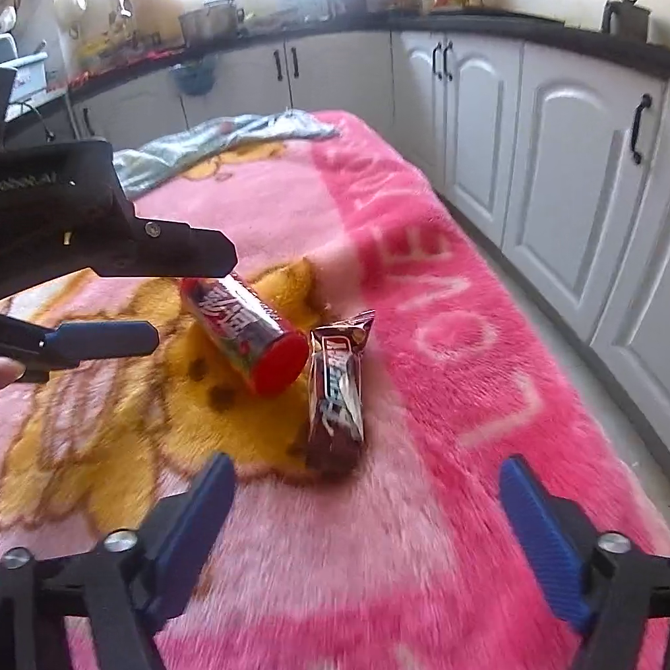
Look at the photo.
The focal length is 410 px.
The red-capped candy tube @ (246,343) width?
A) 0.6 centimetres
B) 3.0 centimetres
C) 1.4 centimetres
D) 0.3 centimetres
B)
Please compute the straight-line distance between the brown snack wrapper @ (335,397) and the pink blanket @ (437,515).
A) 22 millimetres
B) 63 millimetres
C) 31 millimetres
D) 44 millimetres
B)
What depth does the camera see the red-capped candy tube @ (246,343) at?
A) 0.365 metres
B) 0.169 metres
B)
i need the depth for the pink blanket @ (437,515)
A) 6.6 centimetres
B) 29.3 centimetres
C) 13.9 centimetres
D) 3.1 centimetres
C)
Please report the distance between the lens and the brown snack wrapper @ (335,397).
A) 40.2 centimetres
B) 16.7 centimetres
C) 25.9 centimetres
B)
